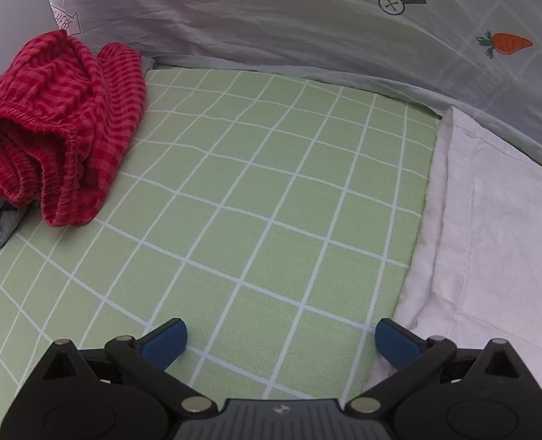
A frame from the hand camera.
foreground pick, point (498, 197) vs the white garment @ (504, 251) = white garment @ (504, 251)
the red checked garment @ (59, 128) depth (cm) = 15.5
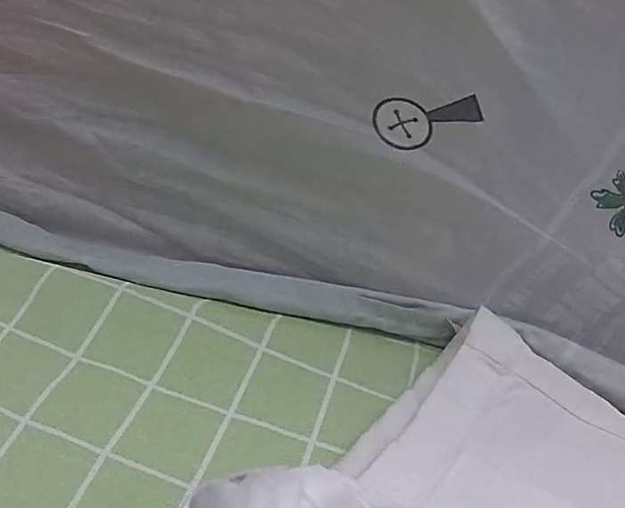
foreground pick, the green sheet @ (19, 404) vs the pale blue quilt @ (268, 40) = green sheet
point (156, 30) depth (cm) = 30.0
